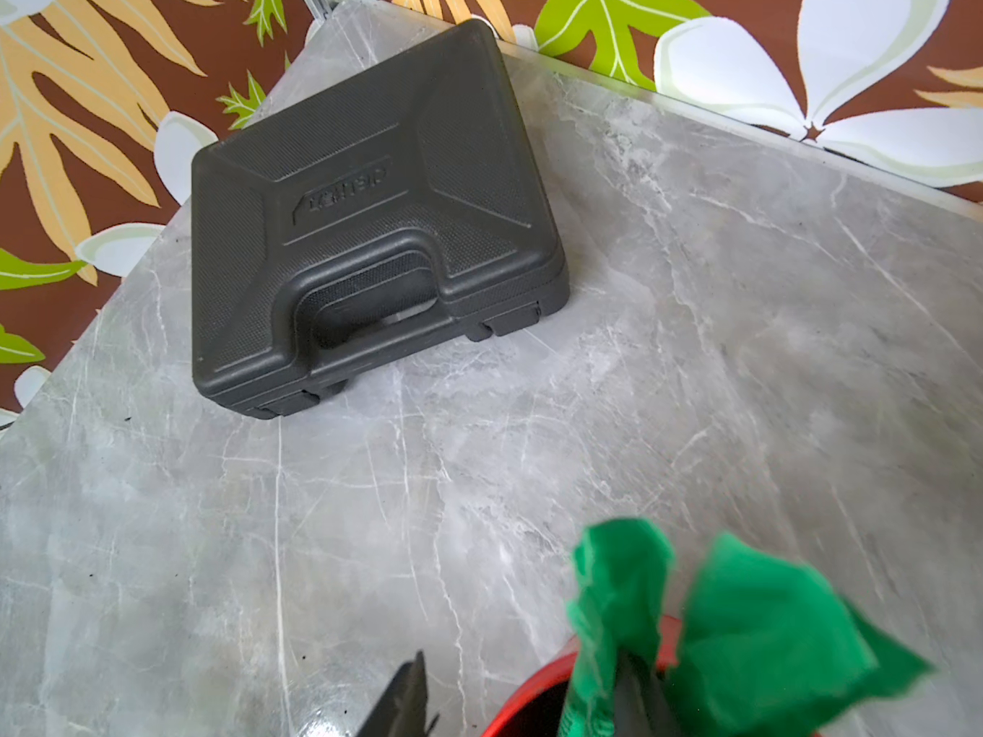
gripper tip distance to the black case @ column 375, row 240	24.7 centimetres
